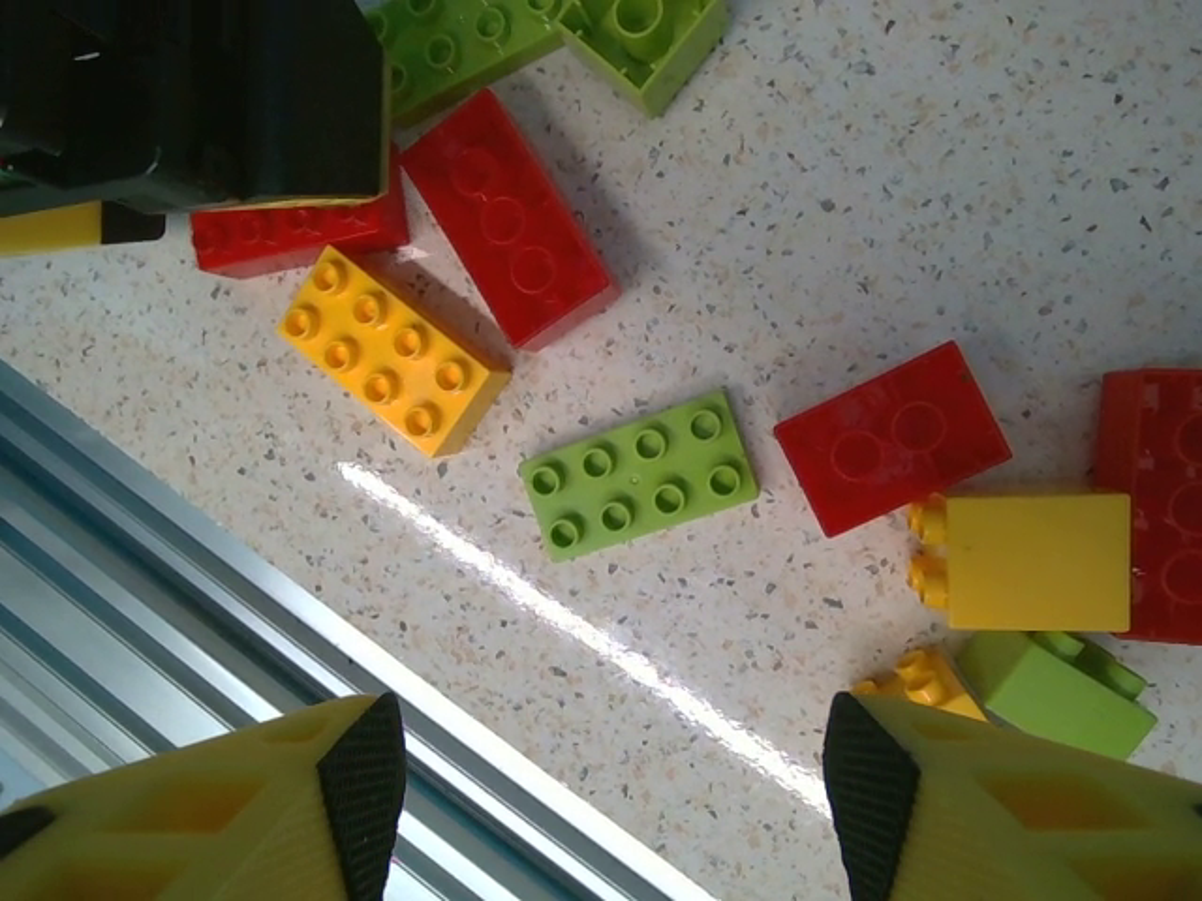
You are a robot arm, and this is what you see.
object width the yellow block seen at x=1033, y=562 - 3.1 cm
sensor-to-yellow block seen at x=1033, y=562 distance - 16.7 cm
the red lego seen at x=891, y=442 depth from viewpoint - 18.1 cm
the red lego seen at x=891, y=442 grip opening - 3.1 cm
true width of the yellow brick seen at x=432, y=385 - 3.0 cm
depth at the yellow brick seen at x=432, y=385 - 20.7 cm
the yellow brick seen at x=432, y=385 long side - 6.5 cm
